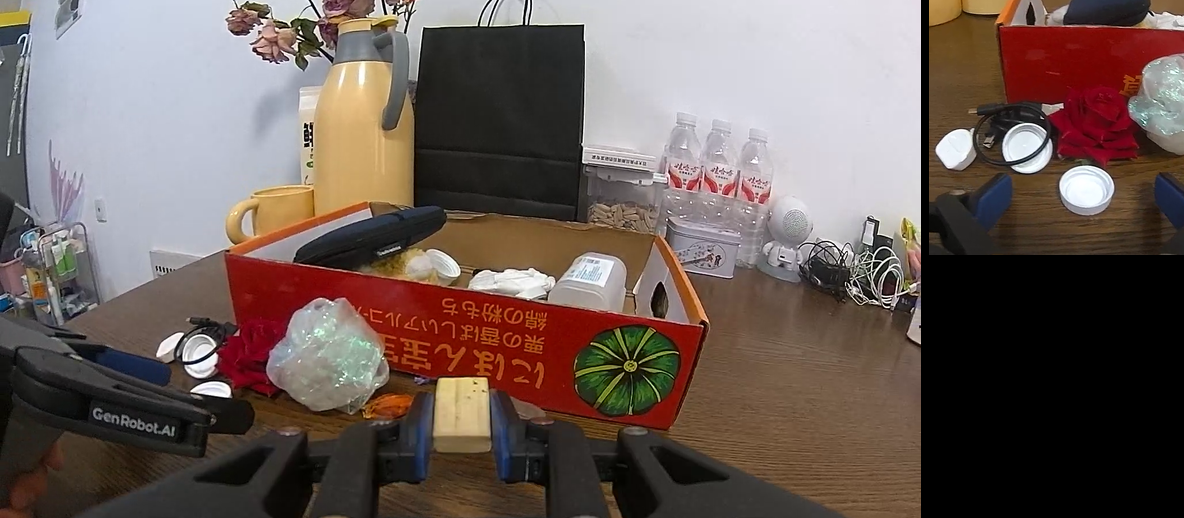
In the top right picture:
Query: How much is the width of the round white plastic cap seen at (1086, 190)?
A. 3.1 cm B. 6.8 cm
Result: A
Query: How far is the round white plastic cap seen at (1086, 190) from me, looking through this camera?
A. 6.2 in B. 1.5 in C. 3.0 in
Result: A
